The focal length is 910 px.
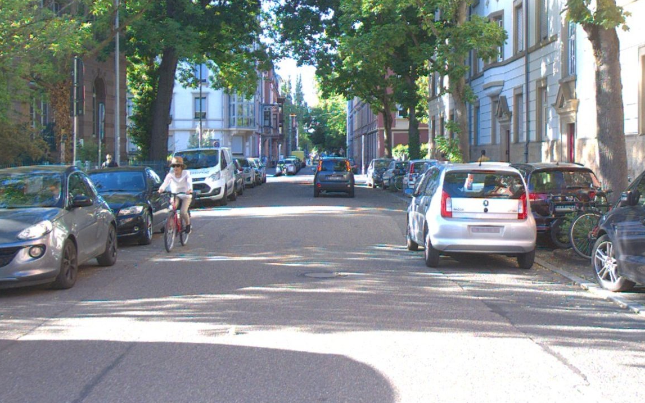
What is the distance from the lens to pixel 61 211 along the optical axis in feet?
38.0

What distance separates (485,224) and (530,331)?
15.3 ft

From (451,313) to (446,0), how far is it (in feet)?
59.4

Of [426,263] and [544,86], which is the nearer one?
[426,263]

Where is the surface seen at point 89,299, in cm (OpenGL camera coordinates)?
(-266, -106, -1071)

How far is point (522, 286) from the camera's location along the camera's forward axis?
37.4ft

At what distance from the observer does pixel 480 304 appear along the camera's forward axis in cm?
981

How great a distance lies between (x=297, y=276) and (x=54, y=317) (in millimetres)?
3368

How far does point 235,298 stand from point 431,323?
2.57 metres

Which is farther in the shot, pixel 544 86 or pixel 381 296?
pixel 544 86

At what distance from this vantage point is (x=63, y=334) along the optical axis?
28.1 ft

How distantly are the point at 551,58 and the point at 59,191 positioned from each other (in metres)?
19.4

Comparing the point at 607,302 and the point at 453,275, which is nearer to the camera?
the point at 607,302

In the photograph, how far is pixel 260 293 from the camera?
10487mm

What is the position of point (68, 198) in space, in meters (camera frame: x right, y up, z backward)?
(-3.22, 0.05, -11.88)

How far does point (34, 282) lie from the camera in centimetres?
1086

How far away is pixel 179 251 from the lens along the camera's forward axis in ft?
51.7

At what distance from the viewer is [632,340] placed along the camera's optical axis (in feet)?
26.1

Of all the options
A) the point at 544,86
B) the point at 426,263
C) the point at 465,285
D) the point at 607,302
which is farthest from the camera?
the point at 544,86

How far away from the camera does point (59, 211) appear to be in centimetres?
1143

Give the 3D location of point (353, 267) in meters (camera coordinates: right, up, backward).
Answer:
(0.45, -0.90, -12.98)

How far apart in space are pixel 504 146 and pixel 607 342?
94.1ft

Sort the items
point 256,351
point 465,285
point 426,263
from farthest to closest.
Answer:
1. point 426,263
2. point 465,285
3. point 256,351
